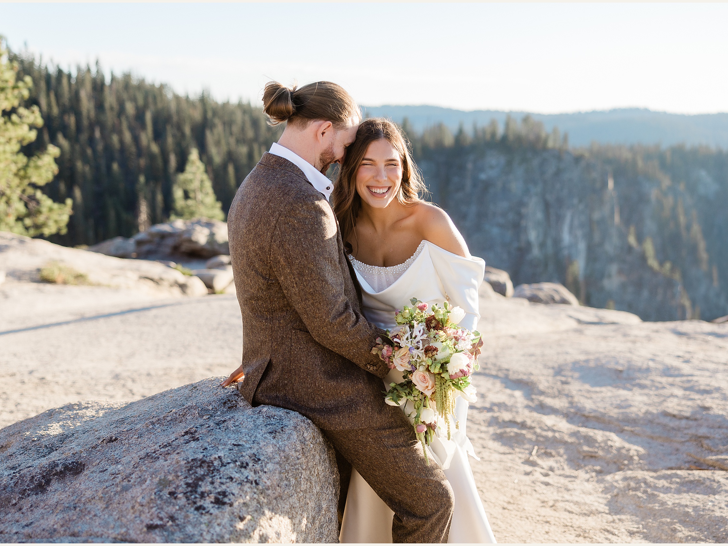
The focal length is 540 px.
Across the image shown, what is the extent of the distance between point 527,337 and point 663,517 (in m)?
4.77

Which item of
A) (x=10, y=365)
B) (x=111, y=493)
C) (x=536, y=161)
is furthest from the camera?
(x=536, y=161)

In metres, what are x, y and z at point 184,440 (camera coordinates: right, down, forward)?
(-0.77, 0.72, 2.33)

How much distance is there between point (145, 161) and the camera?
58635mm

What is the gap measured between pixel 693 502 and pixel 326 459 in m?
2.84

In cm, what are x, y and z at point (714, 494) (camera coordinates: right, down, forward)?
(251, 158, 377)

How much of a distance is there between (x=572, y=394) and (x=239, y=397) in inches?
165

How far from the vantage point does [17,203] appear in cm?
1766

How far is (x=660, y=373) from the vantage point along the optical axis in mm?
6065

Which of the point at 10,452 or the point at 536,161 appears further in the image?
the point at 536,161

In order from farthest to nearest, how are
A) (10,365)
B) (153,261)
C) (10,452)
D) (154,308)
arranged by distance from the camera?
(153,261) → (154,308) → (10,365) → (10,452)

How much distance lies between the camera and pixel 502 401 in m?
5.74

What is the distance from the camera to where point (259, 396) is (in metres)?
2.56

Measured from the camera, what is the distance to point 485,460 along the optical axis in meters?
4.62

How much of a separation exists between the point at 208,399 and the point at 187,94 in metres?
76.7

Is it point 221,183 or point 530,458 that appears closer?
point 530,458

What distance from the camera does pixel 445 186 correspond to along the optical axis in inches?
3012

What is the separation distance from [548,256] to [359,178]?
73.8 metres

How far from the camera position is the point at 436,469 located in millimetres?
2560

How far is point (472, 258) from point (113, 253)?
22.0 meters

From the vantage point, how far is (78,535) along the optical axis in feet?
6.45

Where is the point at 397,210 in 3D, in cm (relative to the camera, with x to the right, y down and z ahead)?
(21, -38, 328)

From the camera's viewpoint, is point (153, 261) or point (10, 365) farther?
point (153, 261)
